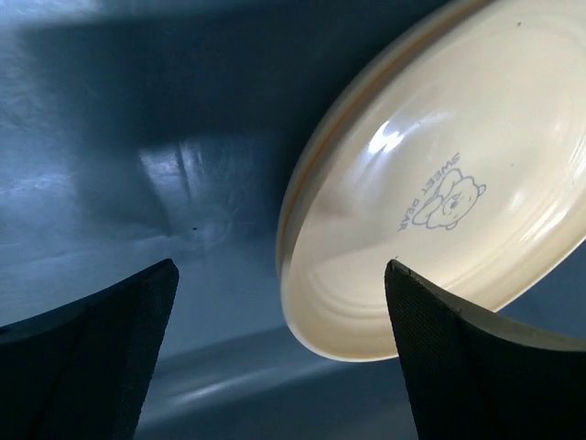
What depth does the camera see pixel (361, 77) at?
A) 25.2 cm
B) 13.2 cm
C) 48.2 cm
B)
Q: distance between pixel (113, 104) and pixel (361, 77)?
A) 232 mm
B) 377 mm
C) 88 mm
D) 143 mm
C)
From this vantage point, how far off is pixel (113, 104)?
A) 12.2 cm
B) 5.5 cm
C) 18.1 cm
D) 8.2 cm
A)
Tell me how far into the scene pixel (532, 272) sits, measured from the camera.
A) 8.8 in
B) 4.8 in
A)
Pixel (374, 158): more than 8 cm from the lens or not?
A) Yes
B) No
A)
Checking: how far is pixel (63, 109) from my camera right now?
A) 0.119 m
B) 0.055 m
A)
